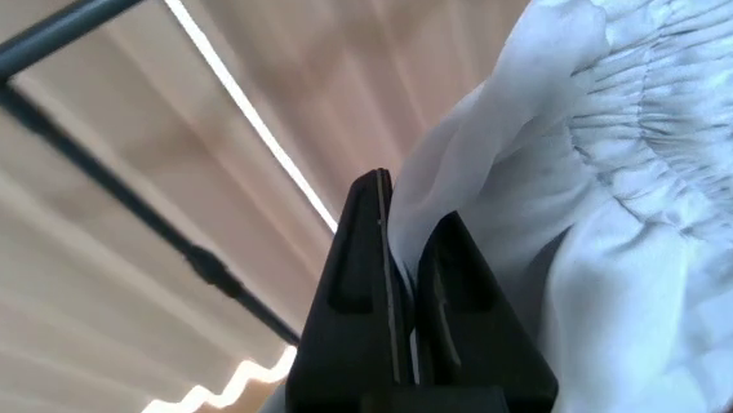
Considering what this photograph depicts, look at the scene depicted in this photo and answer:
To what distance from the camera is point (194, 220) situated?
2.443 feet

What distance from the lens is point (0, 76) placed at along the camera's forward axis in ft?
1.02

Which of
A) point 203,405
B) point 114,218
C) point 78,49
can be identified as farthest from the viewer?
point 203,405

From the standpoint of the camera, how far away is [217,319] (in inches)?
38.60

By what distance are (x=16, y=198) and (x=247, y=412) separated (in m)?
0.88

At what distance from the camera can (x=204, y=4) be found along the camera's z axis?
0.50 m

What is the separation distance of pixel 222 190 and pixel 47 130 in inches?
14.54

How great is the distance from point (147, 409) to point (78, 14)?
3.873ft

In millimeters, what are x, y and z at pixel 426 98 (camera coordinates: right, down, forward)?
(100, -180, 698)

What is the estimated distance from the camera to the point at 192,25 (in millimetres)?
518

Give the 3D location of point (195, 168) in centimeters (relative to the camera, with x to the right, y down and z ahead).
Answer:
(-27.3, -6.1, 66.6)

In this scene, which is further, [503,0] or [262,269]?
[262,269]

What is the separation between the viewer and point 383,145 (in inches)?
29.85

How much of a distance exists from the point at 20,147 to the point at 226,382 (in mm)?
866

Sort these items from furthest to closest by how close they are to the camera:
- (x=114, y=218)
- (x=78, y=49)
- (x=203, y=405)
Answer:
(x=203, y=405)
(x=114, y=218)
(x=78, y=49)

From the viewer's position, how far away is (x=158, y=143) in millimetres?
620

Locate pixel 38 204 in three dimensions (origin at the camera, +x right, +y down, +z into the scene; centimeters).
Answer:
(-49.6, -0.3, 62.5)

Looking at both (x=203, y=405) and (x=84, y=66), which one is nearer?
(x=84, y=66)

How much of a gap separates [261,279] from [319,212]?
0.688ft

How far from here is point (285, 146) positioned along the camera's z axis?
0.70 meters

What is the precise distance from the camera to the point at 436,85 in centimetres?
68.1

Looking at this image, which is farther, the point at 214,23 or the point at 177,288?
the point at 177,288

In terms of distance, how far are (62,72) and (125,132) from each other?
0.346 ft
